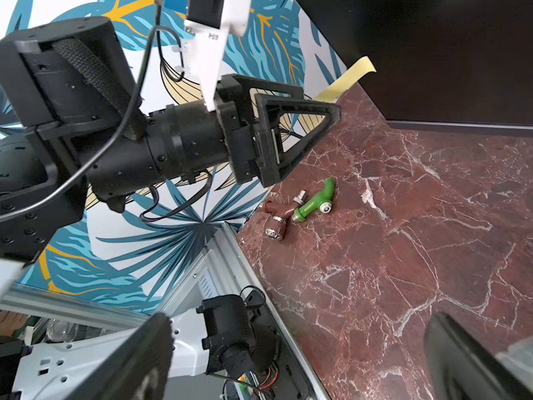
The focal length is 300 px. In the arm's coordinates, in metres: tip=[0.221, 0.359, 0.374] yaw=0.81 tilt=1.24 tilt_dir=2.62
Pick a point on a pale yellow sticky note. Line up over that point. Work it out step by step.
Pale yellow sticky note: at (364, 66)
Where the gripper would land: (488, 399)
Error right in the picture ≈ 0.018 m (as if seen from straight overhead; perspective puts the point's pixel left of the landing spot)
Error up in the picture ≈ 0.216 m
Picture right, in the arm's axes = (cos(yaw), sin(yaw)) = (cos(0.81), sin(0.81)) = (0.689, 0.724)
Picture up, in the arm's axes = (-sin(yaw), cos(yaw)) = (-0.724, 0.689)
Move = error right × picture right + error up × picture up = 0.018 × (0.689, 0.724) + 0.216 × (-0.724, 0.689) = (-0.144, 0.162) m
New position = tip + move = (0.221, 0.359) + (-0.144, 0.162) = (0.077, 0.521) m
Distance to move = √((-0.144)² + 0.162²) = 0.217 m
Lined up before the move (within 0.02 m)? 0.217 ≥ 0.02, so no
